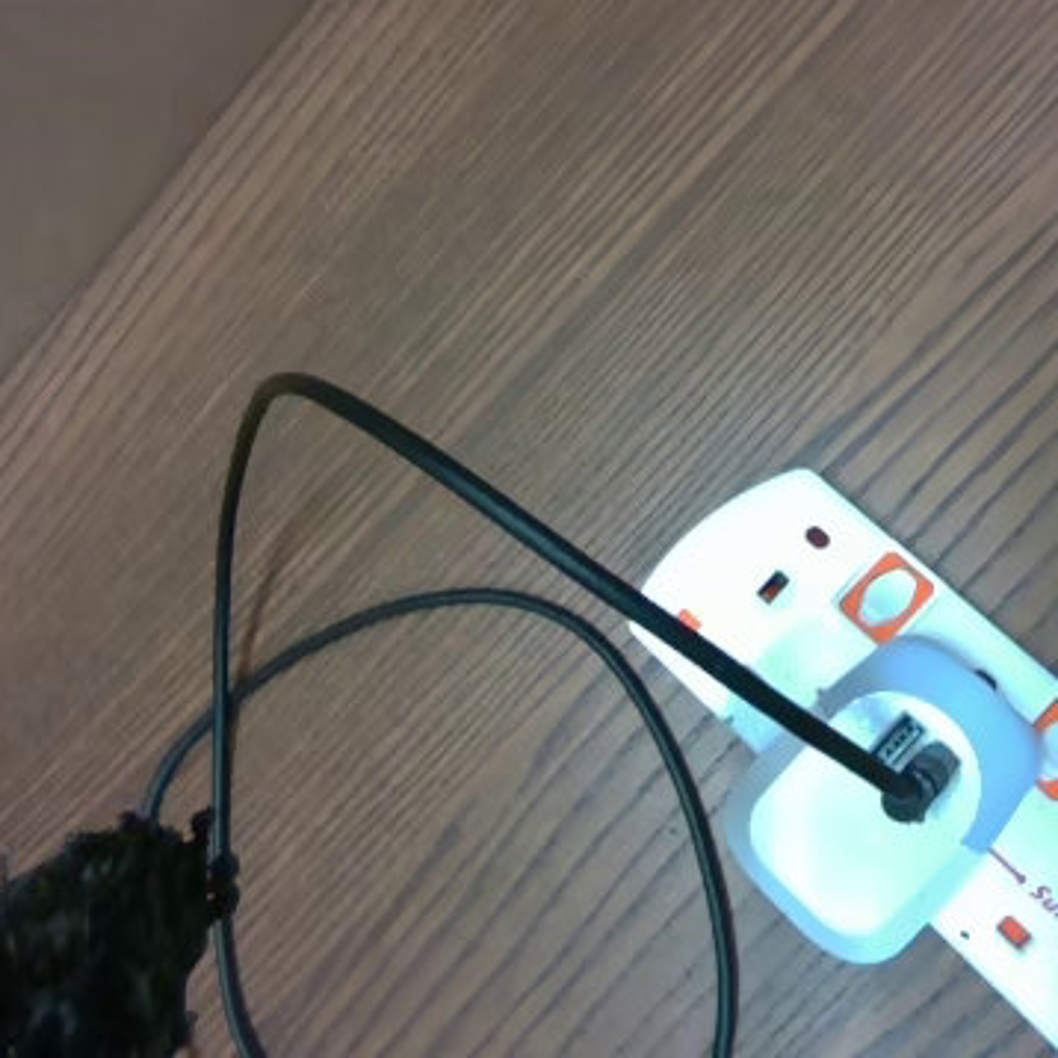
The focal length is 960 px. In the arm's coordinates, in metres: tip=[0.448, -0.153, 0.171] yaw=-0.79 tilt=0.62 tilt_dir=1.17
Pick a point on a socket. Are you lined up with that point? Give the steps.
Socket: pixel (843, 598)
Going straight down, the gripper lands at: (817, 753)
Error right in the image ≈ 0.003 m
Error up in the image ≈ 0.035 m
Image right, in the arm's axes = (cos(yaw), sin(yaw)) = (cos(-0.79), sin(-0.79)) = (0.704, -0.710)
Image up, in the arm's axes = (-sin(yaw), cos(yaw)) = (0.710, 0.704)
Move = error right · image right + error up · image up = 0.003 · (0.704, -0.710) + 0.035 · (0.710, 0.704) = (0.027, 0.023) m
Target = tip + move = (0.448, -0.153) + (0.027, 0.023) = (0.475, -0.130) m
Distance to move = √(0.027² + 0.023²) = 0.035 m
Lined up (within 0.02 m)? 0.035 ≥ 0.02, so no
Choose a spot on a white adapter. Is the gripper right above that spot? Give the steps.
White adapter: pixel (846, 867)
Going straight down, the gripper lands at: (817, 753)
Error right in the image ≈ 0.006 m
Error up in the image ≈ -0.024 m
Image right, in the arm's axes = (cos(yaw), sin(yaw)) = (cos(-0.79), sin(-0.79)) = (0.704, -0.710)
Image up, in the arm's axes = (-sin(yaw), cos(yaw)) = (0.710, 0.704)
Move = error right · image right + error up · image up = 0.006 · (0.704, -0.710) + (-0.024) · (0.710, 0.704) = (-0.013, -0.021) m
Target = tip + move = (0.448, -0.153) + (-0.013, -0.021) = (0.435, -0.174) m
Distance to move = √((-0.013)² + (-0.021)²) = 0.025 m
Lined up (within 0.02 m)? 0.025 ≥ 0.02, so no
